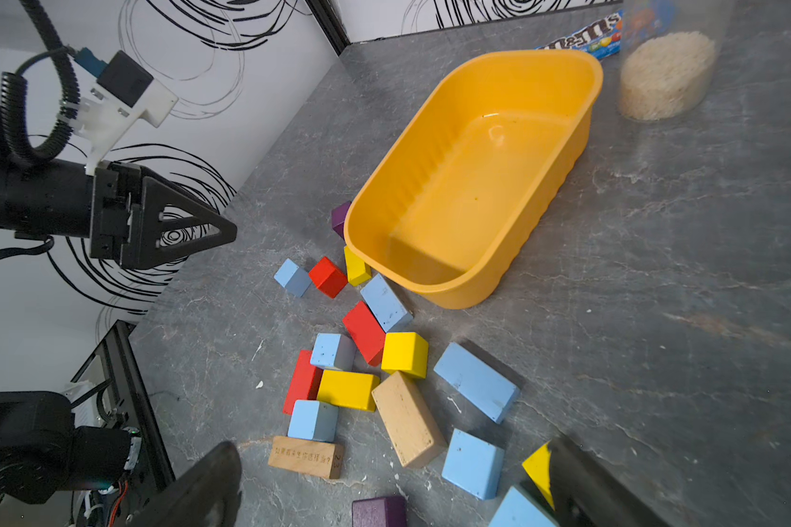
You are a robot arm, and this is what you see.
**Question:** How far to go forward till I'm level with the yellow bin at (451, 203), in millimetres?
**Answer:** Around 281 millimetres.

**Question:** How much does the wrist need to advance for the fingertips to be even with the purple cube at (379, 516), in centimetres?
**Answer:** Around 6.2 centimetres.

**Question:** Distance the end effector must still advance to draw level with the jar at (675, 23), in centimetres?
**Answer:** Around 21.2 centimetres.

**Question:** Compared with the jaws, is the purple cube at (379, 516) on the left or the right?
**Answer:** Left.

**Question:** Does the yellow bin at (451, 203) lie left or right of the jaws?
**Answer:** Right.

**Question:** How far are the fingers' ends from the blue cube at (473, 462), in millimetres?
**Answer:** Around 137 millimetres.

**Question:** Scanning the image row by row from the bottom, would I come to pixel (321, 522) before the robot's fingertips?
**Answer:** Yes.

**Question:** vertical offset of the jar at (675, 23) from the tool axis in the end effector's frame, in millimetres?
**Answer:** 135 millimetres up.

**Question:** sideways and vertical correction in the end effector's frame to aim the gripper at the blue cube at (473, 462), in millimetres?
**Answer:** 51 millimetres right and 106 millimetres down.

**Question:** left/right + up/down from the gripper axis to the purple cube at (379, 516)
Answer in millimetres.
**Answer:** 10 millimetres left and 148 millimetres down.

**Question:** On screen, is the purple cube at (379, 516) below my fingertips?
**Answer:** Yes.

